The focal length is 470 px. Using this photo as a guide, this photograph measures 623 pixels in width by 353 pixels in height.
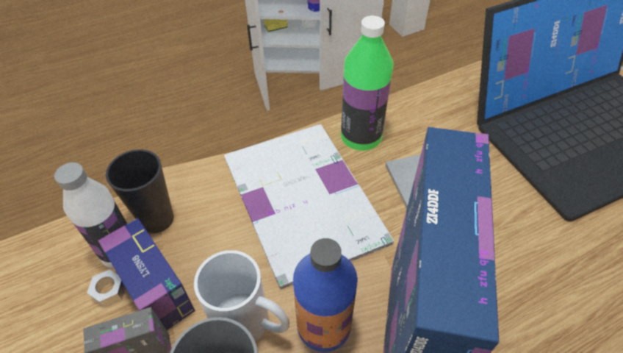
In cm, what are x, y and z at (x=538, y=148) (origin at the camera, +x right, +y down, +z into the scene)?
(36.2, -4.4, 75.4)

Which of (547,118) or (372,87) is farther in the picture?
(547,118)

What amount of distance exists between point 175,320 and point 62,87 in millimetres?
2061

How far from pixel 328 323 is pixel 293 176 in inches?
10.95

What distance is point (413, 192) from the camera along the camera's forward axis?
470 mm

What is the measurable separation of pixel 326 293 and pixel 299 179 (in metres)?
0.284

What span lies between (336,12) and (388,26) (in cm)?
70.4

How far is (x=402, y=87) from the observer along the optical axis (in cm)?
224.2

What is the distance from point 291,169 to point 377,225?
0.534 feet

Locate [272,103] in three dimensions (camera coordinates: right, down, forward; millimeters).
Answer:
(-178, -338, 2184)

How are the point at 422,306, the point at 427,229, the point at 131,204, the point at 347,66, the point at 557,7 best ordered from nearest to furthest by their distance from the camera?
1. the point at 422,306
2. the point at 427,229
3. the point at 131,204
4. the point at 347,66
5. the point at 557,7

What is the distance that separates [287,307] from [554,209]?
0.415 meters

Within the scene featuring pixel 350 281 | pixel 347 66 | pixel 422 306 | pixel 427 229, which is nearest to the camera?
pixel 422 306

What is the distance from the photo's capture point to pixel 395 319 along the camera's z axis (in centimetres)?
46.7

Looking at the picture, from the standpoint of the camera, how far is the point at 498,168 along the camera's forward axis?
29.41 inches

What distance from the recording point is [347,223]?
2.205 ft

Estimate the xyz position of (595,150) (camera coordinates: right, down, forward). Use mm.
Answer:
(452, -42, 752)

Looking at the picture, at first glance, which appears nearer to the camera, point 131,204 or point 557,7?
point 131,204

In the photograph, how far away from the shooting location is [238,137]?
2050 millimetres

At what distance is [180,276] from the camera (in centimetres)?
63.5

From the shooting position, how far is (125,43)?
2482 mm

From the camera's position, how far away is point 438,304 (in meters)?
0.322

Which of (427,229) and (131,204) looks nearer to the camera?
(427,229)
